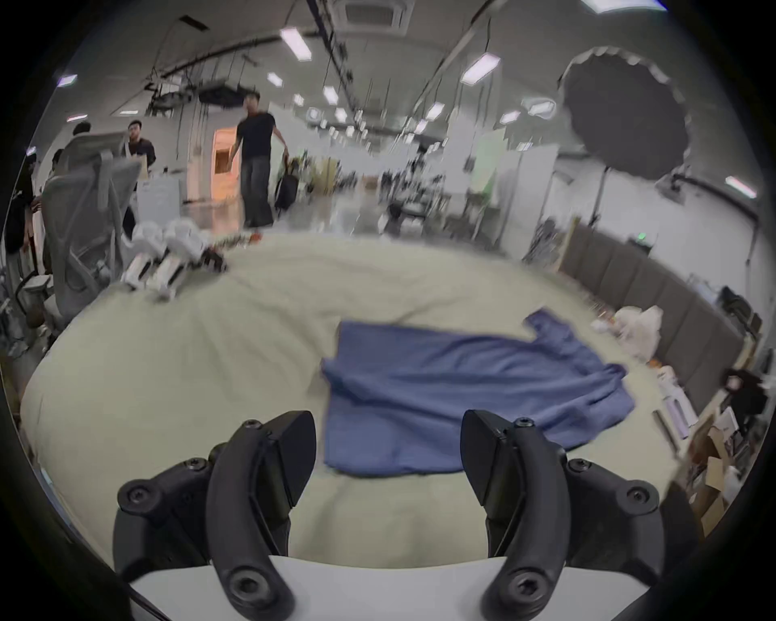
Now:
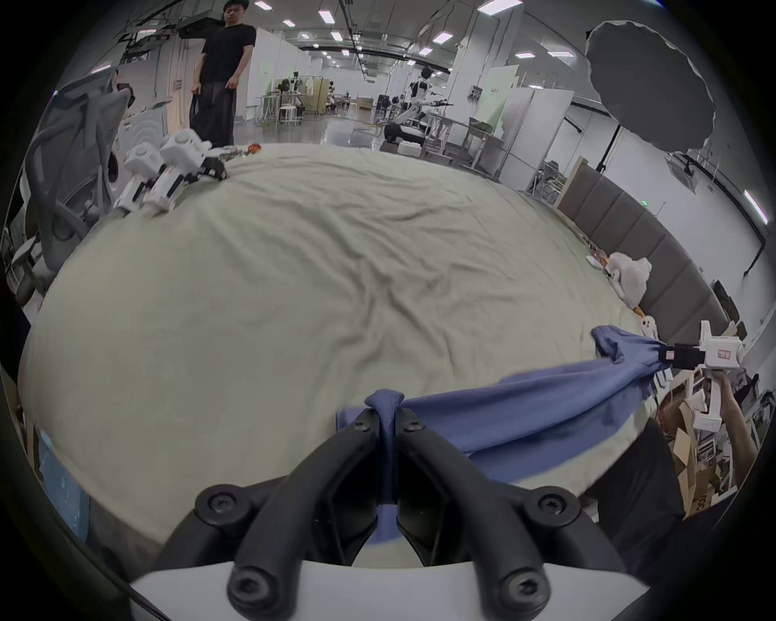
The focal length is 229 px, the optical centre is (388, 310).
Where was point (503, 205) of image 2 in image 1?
[500, 285]
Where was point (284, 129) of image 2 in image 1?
[295, 208]
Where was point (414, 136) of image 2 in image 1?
[415, 213]
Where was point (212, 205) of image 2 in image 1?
[207, 302]
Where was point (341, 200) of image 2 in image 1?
[328, 306]
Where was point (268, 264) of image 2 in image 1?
[249, 381]
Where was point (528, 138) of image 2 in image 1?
[523, 201]
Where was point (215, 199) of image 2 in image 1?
[211, 296]
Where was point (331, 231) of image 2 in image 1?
[313, 345]
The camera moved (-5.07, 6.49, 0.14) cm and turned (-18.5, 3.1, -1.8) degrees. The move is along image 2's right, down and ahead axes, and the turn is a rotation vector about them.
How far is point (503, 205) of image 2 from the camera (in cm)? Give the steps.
In image 1: (500, 285)
Lens distortion: too large to triangulate
Estimated depth ≈ 69.3 cm
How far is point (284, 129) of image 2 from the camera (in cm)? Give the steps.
In image 1: (295, 208)
Lens distortion: too large to triangulate
Estimated depth ≈ 324.5 cm
